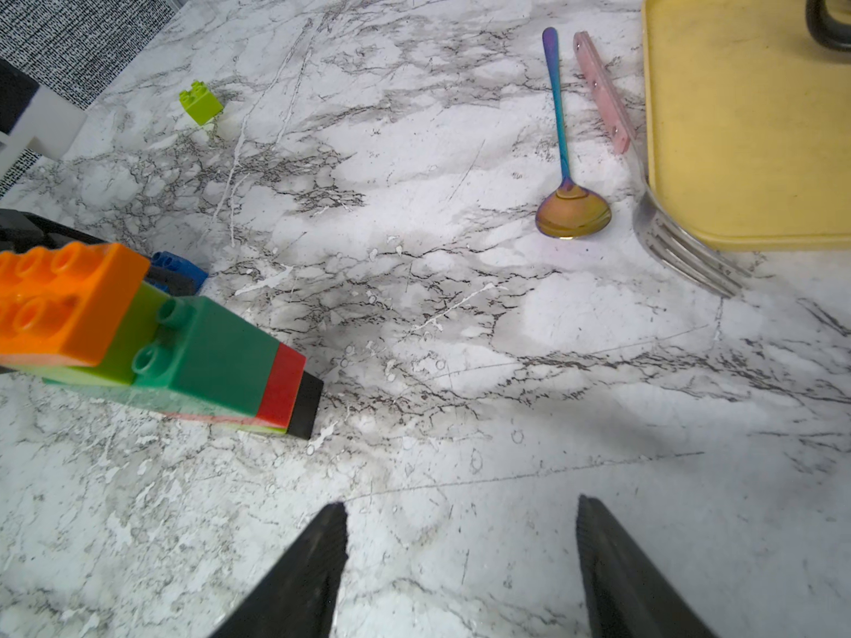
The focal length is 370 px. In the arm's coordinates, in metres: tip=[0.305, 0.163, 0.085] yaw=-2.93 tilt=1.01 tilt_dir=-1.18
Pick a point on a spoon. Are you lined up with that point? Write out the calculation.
Spoon: pixel (570, 214)
Where the gripper would land, going straight down: (507, 534)
Gap right in the picture ≈ 0.047 m
Gap up in the picture ≈ 0.140 m
Picture right, in the arm's axes = (cos(yaw), sin(yaw)) = (cos(-2.93), sin(-2.93)) = (-0.978, -0.210)
Picture up, in the arm's axes = (-sin(yaw), cos(yaw)) = (0.210, -0.978)
Move = gap right · picture right + gap up · picture up = 0.047 · (-0.978, -0.210) + 0.140 · (0.210, -0.978) = (-0.017, -0.147) m
Target = tip + move = (0.305, 0.163) + (-0.017, -0.147) = (0.288, 0.016) m
Distance to move = √((-0.017)² + (-0.147)²) = 0.148 m
Lined up (within 0.02 m)? 0.148 ≥ 0.02, so no
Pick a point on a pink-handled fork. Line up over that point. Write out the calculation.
Pink-handled fork: pixel (685, 250)
Where the gripper would land, going straight down: (507, 534)
Gap right in the picture ≈ 0.097 m
Gap up in the picture ≈ 0.113 m
Picture right, in the arm's axes = (cos(yaw), sin(yaw)) = (cos(-2.93), sin(-2.93)) = (-0.978, -0.210)
Picture up, in the arm's axes = (-sin(yaw), cos(yaw)) = (0.210, -0.978)
Move = gap right · picture right + gap up · picture up = 0.097 · (-0.978, -0.210) + 0.113 · (0.210, -0.978) = (-0.071, -0.131) m
Target = tip + move = (0.305, 0.163) + (-0.071, -0.131) = (0.234, 0.032) m
Distance to move = √((-0.071)² + (-0.131)²) = 0.149 m
Already lined up (within 0.02 m)? 0.149 ≥ 0.02, so no
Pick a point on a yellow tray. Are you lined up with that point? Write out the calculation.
Yellow tray: pixel (743, 170)
Where the gripper would land, going straight down: (507, 534)
Gap right in the picture ≈ 0.139 m
Gap up in the picture ≈ 0.159 m
Picture right, in the arm's axes = (cos(yaw), sin(yaw)) = (cos(-2.93), sin(-2.93)) = (-0.978, -0.210)
Picture up, in the arm's axes = (-sin(yaw), cos(yaw)) = (0.210, -0.978)
Move = gap right · picture right + gap up · picture up = 0.139 · (-0.978, -0.210) + 0.159 · (0.210, -0.978) = (-0.103, -0.185) m
Target = tip + move = (0.305, 0.163) + (-0.103, -0.185) = (0.202, -0.022) m
Distance to move = √((-0.103)² + (-0.185)²) = 0.212 m
Lined up (within 0.02 m)? 0.212 ≥ 0.02, so no
